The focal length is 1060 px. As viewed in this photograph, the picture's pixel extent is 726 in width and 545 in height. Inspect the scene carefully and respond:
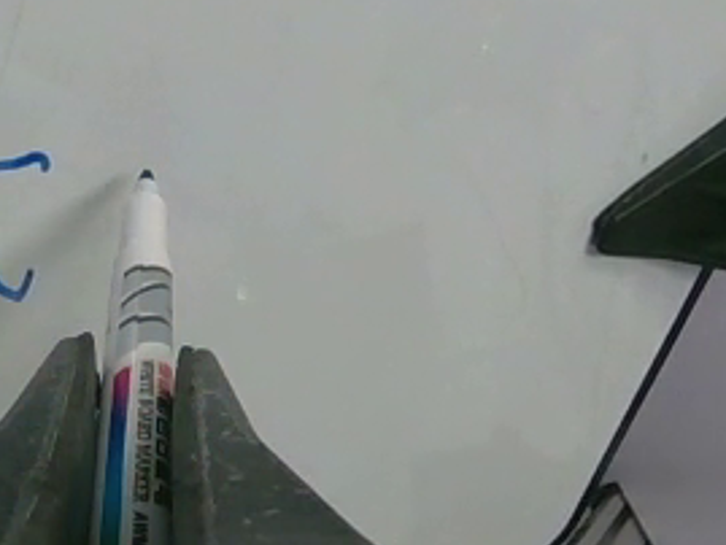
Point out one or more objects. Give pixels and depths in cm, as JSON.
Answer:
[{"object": "marker", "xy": [136, 298], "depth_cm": 15.4}]

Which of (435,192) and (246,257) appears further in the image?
(435,192)

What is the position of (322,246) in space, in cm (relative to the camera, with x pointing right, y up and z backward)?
(-1.1, 0.6, -25.9)

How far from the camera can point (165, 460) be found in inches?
4.57

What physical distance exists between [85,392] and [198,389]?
1.3cm

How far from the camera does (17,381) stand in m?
0.226

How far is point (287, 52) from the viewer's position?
0.222 m

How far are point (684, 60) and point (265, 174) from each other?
5.13 inches

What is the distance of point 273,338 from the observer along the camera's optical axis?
26.7 cm

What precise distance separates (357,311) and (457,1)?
0.084m

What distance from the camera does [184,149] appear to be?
0.219 meters

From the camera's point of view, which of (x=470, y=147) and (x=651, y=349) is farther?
(x=651, y=349)

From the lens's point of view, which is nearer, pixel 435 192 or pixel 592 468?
pixel 435 192

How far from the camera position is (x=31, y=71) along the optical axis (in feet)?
0.619

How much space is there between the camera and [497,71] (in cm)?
26.2

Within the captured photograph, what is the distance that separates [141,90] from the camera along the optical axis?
205 millimetres

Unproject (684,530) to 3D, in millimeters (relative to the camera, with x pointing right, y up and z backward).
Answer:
(213, -174, -762)

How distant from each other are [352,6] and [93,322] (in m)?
0.088
